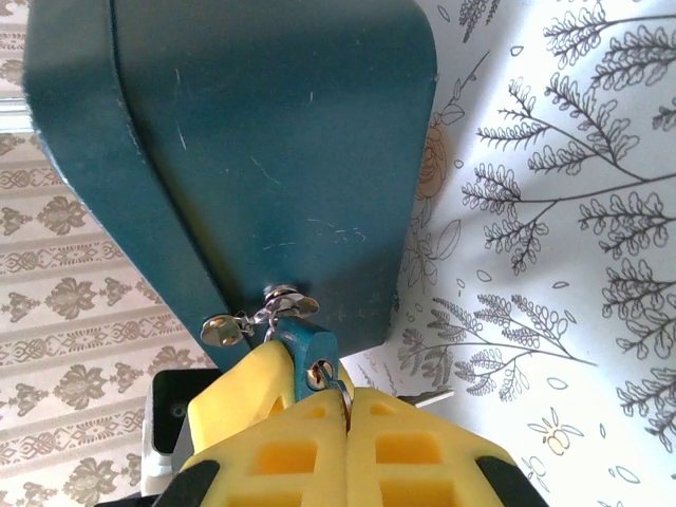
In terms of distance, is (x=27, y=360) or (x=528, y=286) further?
(x=27, y=360)

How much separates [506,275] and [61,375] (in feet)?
2.40

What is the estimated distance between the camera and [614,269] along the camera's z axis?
8.9cm

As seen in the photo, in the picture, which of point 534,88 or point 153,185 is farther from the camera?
point 534,88

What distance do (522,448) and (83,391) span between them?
708 millimetres

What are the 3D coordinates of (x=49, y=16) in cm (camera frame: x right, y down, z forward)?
(-5.4, -4.4, 7.6)

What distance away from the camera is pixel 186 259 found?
0.326 feet

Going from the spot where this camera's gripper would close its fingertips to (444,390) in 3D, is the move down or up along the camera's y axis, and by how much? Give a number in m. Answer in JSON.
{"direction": "down", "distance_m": 0.018}

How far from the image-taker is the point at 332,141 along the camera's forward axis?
0.09 meters

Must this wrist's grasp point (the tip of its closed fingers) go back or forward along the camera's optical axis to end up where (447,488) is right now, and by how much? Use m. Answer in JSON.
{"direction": "back", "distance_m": 0.034}

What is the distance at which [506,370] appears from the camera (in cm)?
12.7

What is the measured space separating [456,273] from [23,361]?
733 mm

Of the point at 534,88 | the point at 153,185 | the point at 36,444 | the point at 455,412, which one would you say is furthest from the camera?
the point at 36,444

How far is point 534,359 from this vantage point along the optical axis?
0.12 m

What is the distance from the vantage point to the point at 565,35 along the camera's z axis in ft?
0.30

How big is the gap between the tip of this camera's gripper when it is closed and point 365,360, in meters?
0.15

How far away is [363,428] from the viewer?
73 mm

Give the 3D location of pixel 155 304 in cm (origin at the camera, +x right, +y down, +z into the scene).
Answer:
(-31.5, 8.8, 69.9)

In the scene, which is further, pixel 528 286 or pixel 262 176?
pixel 528 286

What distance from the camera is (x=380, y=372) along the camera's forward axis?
225 mm

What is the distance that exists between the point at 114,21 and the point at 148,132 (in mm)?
23

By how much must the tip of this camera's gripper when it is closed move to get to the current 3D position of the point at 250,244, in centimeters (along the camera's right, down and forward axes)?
(-2.4, -3.8, 1.3)

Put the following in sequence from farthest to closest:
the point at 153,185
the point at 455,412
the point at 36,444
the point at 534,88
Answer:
the point at 36,444, the point at 455,412, the point at 534,88, the point at 153,185

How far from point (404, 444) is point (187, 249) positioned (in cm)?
6.4

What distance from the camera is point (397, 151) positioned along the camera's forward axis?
98 mm

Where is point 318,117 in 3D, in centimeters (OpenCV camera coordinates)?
(-0.4, -2.7, 8.2)
